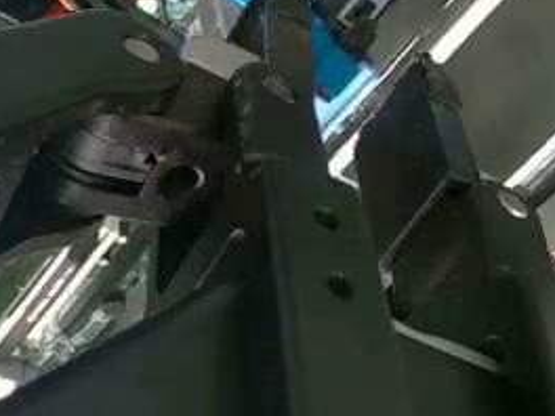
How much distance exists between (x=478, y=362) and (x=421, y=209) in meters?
0.036

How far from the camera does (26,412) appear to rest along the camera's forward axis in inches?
2.57

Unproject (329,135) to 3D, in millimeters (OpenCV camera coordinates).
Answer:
(14, -19, 221)

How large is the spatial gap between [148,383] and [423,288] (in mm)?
56

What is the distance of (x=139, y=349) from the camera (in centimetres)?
7.4

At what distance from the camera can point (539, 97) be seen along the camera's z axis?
0.802 ft

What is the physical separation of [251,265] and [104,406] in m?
0.024

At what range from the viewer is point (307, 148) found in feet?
0.335

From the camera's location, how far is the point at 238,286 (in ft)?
0.279

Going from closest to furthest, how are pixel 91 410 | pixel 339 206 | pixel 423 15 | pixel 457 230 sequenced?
pixel 91 410, pixel 339 206, pixel 457 230, pixel 423 15

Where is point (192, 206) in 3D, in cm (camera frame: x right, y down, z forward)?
(-1.1, 0.0, 11.0)

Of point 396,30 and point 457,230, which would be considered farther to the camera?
point 396,30

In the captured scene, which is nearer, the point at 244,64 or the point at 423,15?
the point at 244,64

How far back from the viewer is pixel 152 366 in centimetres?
7.3

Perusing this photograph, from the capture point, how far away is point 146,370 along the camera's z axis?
73 mm

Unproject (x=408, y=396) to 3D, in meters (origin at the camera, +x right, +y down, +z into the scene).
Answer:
(0.011, 0.016, 0.073)

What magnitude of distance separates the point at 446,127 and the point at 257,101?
39 millimetres

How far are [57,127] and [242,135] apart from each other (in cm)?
2.2

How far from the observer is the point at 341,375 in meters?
0.072

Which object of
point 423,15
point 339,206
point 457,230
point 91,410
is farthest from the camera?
point 423,15

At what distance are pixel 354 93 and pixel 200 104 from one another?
0.353 feet

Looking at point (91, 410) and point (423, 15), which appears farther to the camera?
point (423, 15)

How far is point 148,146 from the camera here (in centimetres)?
10.3
